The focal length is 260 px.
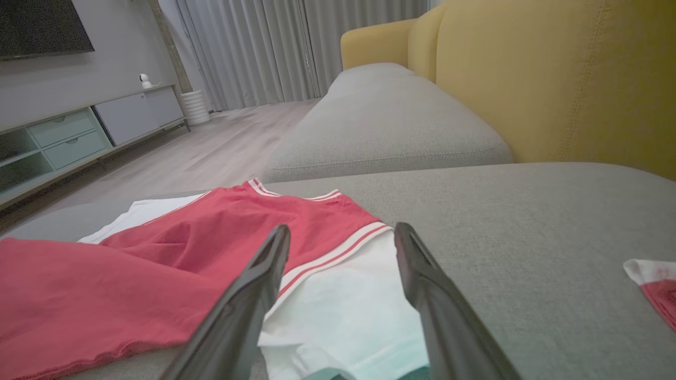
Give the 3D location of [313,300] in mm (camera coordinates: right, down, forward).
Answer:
(-17, 62, 179)

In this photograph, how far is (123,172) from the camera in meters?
1.928

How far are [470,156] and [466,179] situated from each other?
0.213m

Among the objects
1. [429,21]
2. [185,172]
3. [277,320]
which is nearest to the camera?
[277,320]

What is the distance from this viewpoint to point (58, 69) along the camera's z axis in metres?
1.816

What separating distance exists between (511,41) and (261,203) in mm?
657

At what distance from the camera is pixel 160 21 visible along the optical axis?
2.628m

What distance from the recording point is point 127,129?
2.071m

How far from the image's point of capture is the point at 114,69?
7.479 ft

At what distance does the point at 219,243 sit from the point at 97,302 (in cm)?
10.3

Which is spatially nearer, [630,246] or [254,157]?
[630,246]

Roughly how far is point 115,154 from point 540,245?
3092mm

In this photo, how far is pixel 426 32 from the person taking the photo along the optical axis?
4.797 feet

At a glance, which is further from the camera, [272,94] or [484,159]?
[272,94]

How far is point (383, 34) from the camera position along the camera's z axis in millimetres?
2307

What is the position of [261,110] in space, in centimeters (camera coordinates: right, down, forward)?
(-97.0, -127.7, 326.5)

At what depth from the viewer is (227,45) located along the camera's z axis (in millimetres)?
3272

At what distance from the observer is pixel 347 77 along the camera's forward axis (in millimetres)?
1708

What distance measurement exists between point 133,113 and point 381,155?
2.521m

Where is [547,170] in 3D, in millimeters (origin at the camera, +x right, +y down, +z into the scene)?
(273, -53, 333)

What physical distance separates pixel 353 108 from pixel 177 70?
10.194 ft

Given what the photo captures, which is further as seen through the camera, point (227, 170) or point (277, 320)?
point (227, 170)

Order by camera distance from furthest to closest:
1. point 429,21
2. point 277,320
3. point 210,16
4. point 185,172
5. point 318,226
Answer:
point 210,16 > point 185,172 > point 429,21 > point 318,226 > point 277,320
